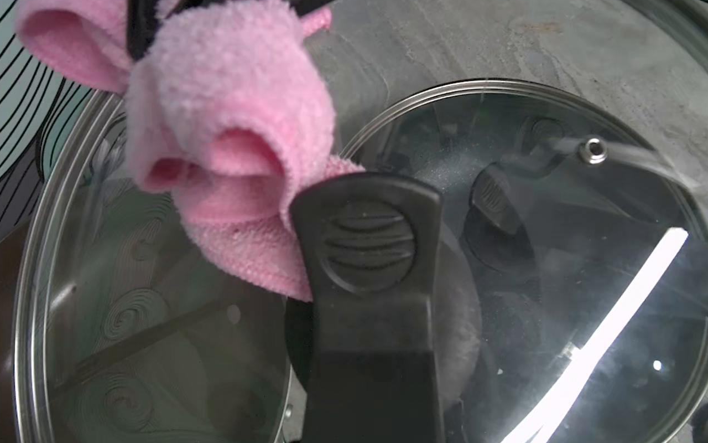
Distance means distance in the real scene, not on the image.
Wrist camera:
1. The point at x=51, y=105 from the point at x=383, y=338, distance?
47.2 cm
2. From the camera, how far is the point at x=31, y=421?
15.6 cm
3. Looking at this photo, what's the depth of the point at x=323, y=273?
8.8 cm
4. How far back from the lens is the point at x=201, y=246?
10.7 cm
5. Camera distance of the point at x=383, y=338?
8.8 cm
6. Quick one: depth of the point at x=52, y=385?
17.1 cm
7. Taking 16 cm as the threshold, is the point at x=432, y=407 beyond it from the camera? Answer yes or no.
no
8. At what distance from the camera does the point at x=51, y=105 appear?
40.5 cm
